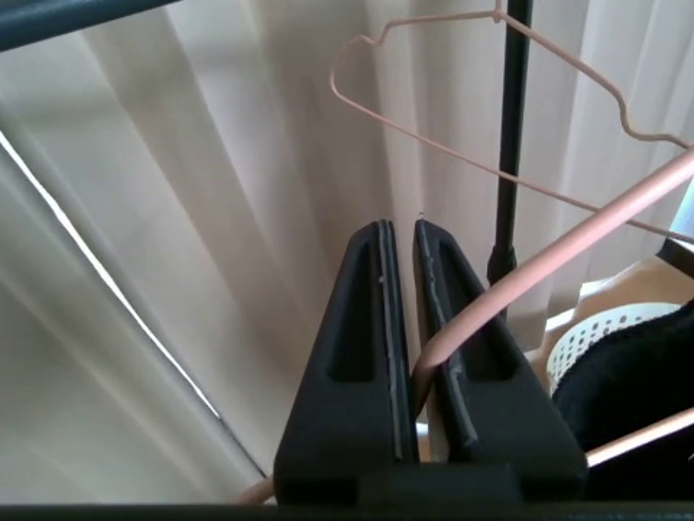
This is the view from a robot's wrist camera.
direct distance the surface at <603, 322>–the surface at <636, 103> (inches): 20
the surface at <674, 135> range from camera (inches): 36
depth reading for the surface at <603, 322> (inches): 42
